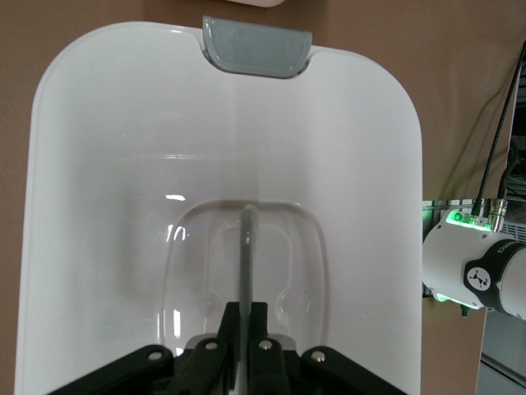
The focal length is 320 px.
estimated depth of the grey clip located at 242,48: 18cm
the grey clip located at 242,48 breadth: 3cm
the grey clip located at 242,48 actual length: 6cm
